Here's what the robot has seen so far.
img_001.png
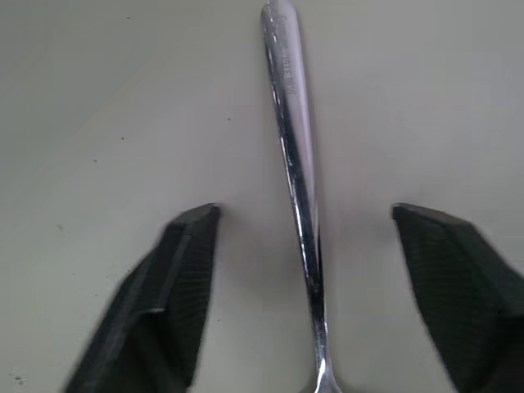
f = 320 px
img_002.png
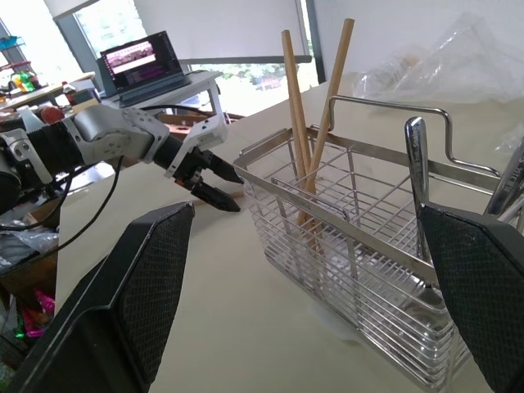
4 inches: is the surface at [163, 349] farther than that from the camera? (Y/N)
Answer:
N
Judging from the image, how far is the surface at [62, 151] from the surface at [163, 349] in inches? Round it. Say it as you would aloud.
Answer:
fifteen inches
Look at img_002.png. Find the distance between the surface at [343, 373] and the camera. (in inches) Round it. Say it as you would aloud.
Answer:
ten inches
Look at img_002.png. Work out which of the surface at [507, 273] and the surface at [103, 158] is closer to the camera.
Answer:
the surface at [507, 273]
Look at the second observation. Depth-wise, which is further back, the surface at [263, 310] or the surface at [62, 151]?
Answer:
the surface at [62, 151]
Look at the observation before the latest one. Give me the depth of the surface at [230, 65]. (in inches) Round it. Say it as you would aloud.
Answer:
four inches
